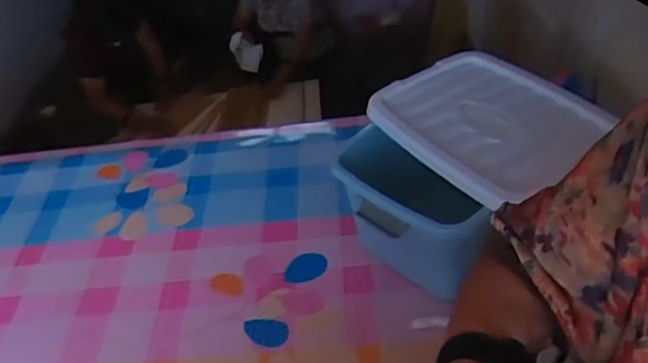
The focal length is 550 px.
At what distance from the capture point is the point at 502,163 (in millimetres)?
859

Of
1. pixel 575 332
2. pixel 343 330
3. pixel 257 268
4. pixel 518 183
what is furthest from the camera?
pixel 257 268

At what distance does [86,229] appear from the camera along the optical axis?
124.2 cm

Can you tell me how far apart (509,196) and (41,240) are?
39.77 inches

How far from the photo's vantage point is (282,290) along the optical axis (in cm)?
102.5

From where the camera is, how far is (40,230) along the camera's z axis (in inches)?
48.92

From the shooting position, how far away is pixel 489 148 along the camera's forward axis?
2.881ft

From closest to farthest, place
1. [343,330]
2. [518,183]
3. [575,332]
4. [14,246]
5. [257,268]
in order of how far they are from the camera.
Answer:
[575,332], [518,183], [343,330], [257,268], [14,246]

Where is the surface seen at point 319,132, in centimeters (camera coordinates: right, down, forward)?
(-1.0, -11.5, 130.3)

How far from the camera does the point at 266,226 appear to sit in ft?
3.72

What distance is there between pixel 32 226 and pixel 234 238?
0.49 metres

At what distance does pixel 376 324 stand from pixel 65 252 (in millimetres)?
669

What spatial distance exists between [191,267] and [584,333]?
87.4 cm

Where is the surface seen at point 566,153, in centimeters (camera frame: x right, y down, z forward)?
(37.3, -4.3, 85.1)

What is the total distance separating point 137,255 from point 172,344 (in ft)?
0.75

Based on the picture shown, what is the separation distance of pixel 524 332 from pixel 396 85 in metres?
0.69

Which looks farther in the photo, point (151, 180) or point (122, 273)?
point (151, 180)

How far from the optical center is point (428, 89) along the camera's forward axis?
1.00 m

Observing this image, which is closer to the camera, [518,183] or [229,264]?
[518,183]

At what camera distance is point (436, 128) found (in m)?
0.91

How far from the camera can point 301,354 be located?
927 mm

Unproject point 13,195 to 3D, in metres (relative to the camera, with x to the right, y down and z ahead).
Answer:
(-0.710, 0.033, 1.263)

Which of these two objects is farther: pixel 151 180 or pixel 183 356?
pixel 151 180
